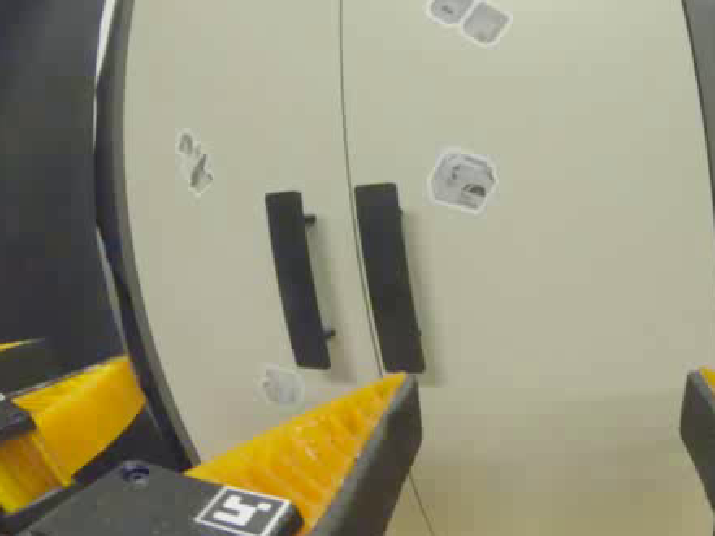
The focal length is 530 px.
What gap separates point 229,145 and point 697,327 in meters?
0.41

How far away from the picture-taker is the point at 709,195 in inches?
11.07

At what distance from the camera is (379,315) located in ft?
1.20

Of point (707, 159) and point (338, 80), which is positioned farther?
point (338, 80)

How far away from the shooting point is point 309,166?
40.8 cm

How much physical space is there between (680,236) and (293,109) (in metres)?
0.32

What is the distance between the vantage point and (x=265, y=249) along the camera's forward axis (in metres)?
0.44

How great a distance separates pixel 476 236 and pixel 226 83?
27.2 centimetres

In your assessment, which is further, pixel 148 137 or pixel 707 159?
pixel 148 137

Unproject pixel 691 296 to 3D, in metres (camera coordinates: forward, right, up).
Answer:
(0.299, 0.220, -0.030)

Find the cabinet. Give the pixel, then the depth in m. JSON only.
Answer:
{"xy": [540, 119], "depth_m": 0.324}

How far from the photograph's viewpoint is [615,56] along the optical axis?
0.961 feet

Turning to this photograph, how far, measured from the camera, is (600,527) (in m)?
0.36

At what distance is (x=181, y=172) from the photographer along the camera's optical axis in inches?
18.15

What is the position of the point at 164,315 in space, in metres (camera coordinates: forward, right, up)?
(0.476, -0.187, -0.057)

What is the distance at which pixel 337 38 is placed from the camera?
38.4 centimetres

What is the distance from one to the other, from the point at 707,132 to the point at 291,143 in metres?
0.32
